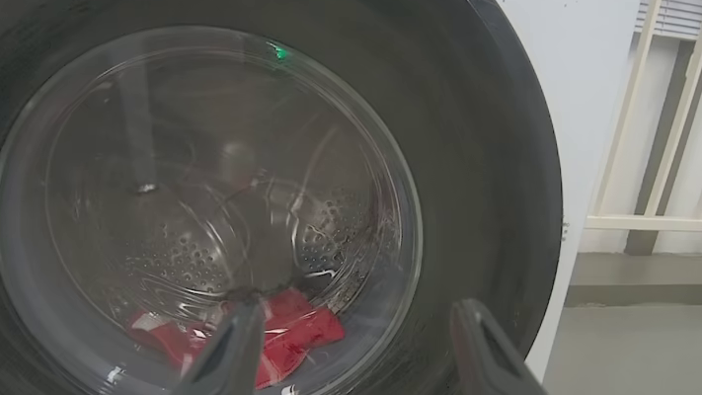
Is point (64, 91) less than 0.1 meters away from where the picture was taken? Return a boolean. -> False
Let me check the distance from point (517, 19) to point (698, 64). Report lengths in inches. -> I get 62.0 inches.
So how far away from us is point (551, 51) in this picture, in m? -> I'd say 0.364 meters.
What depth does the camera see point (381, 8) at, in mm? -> Depth: 298 millimeters.
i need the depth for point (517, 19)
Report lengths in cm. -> Roughly 35.3 centimeters from the viewpoint.
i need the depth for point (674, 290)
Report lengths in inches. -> Maybe 58.0 inches.
